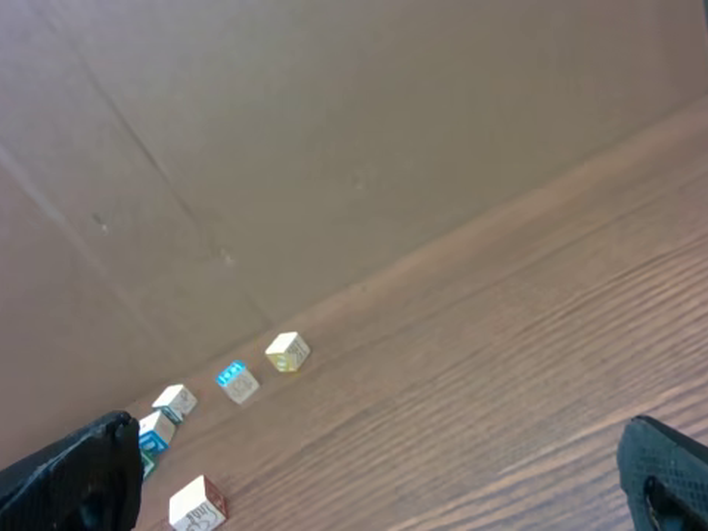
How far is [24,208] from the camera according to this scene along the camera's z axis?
23.25 inches

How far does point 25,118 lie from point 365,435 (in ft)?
1.653

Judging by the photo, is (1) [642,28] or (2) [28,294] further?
(2) [28,294]

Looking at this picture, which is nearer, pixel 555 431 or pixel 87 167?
pixel 555 431

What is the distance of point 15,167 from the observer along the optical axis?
0.572 meters

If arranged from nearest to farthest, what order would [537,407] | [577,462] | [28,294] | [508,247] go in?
[577,462] < [537,407] < [508,247] < [28,294]

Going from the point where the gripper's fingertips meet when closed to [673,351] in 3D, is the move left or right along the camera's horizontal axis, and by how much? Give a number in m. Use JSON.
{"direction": "right", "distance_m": 0.199}

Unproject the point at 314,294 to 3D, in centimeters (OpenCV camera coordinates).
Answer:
(-5.0, 3.9, 65.1)

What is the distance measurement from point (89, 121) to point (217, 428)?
368 mm

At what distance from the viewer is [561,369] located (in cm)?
32.9

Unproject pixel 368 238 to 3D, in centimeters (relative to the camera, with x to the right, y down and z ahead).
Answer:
(2.0, -3.5, 62.4)

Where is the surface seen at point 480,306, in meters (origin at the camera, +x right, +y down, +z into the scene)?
(0.121, 0.039, 0.448)

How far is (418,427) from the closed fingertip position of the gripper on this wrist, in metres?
0.281

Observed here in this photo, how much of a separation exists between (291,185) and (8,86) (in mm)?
314

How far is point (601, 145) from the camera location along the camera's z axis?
589 millimetres

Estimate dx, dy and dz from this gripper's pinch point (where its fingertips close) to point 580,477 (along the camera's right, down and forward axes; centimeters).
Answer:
(12.0, 8.4, 16.4)

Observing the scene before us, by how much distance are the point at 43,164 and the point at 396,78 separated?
16.36 inches

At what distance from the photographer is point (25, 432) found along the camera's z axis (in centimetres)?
72.3

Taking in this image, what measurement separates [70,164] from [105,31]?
154mm

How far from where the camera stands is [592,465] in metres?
0.260

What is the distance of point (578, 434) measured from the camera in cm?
28.0

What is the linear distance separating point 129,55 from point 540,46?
46.0 cm

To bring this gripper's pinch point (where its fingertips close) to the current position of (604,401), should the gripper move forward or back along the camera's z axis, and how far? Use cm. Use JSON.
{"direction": "forward", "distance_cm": 19.5}

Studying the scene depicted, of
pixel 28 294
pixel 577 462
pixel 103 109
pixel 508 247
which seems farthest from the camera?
pixel 28 294

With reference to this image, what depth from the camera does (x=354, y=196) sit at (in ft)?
1.974

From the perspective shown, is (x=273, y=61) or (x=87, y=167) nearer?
(x=273, y=61)

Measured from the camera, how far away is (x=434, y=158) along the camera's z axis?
58.6 cm
